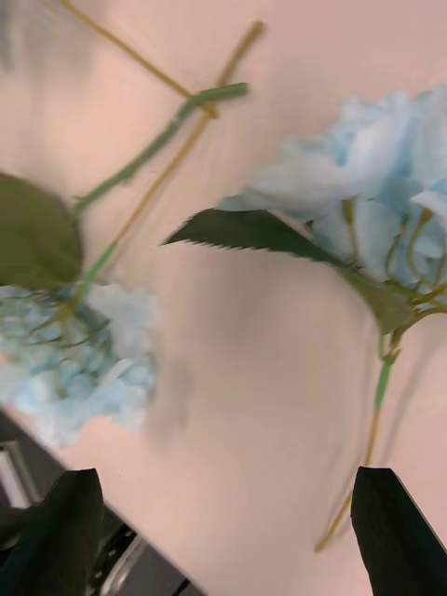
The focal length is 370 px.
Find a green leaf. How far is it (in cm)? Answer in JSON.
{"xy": [36, 238], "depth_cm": 29.8}
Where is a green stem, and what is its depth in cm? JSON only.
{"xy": [228, 91], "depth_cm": 20.9}
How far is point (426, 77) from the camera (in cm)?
16.2
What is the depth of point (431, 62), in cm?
16.0
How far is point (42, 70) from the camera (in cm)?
28.7
